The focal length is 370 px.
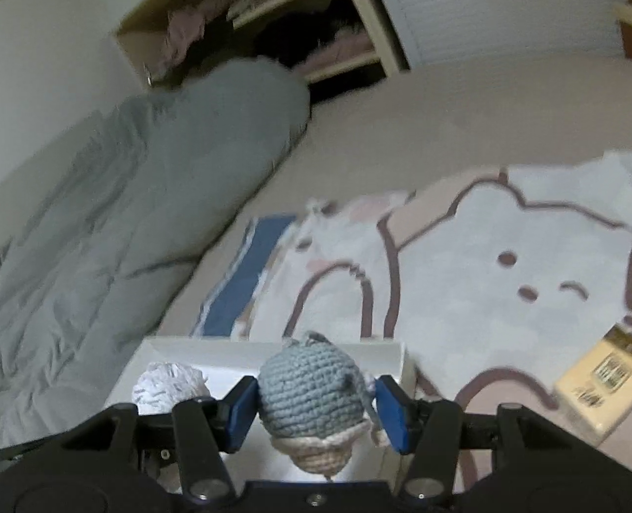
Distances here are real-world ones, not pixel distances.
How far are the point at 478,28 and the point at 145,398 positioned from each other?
3.397ft

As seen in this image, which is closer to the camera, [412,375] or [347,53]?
[412,375]

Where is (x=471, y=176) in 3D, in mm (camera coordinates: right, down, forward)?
(191, -103, 422)

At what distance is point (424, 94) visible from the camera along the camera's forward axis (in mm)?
748

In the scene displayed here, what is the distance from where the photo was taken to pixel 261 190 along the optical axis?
73.5 cm

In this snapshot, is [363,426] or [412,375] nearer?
[363,426]

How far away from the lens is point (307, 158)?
75.8 cm

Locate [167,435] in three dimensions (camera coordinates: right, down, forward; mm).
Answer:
(-41, 48, 86)

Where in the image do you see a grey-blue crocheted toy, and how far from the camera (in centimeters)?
(310, 397), 11.9 centimeters

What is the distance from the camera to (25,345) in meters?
0.462

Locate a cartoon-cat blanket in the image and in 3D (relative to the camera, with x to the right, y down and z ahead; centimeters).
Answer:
(485, 257), at (16.4, -0.2, 33.0)

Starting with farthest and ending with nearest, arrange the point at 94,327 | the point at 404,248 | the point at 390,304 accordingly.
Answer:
the point at 94,327, the point at 404,248, the point at 390,304

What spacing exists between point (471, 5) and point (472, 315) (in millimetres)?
870

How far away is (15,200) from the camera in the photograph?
0.737 m

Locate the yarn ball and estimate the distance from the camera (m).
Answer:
(170, 385), 0.195 m

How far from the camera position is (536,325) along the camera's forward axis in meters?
0.253

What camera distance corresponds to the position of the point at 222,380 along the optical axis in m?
0.364

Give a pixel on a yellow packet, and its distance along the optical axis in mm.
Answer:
(608,385), 169 mm

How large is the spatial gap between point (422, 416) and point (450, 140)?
0.552m

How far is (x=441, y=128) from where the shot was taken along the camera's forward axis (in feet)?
1.958

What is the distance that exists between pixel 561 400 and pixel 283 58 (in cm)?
119.6
